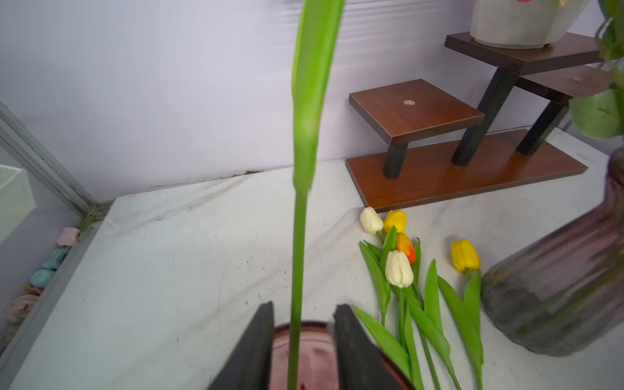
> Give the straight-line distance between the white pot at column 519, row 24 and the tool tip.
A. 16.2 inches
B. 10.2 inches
A.
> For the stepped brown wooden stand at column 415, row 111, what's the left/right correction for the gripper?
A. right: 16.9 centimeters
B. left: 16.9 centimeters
A.
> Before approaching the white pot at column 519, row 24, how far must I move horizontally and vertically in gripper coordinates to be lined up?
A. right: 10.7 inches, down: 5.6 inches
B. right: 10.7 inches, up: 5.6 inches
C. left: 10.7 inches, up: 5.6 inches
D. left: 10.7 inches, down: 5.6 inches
B.
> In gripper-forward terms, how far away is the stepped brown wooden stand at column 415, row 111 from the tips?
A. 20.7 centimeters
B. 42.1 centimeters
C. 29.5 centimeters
C.
